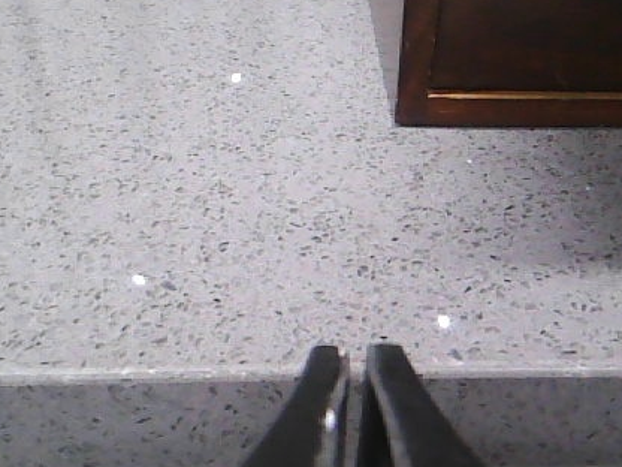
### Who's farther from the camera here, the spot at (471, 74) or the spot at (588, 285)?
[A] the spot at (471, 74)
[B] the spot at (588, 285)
A

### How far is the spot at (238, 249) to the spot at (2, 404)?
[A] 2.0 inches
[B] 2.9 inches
B

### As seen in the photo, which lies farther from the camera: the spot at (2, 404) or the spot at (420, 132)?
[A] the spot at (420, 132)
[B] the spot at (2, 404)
A

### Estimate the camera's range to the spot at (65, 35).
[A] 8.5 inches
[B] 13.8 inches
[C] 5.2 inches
B

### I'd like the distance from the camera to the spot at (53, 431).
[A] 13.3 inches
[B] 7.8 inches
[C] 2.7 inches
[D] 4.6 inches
B

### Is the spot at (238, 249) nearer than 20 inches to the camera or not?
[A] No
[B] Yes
B

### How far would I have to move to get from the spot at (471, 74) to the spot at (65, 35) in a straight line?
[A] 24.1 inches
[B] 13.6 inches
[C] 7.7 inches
C

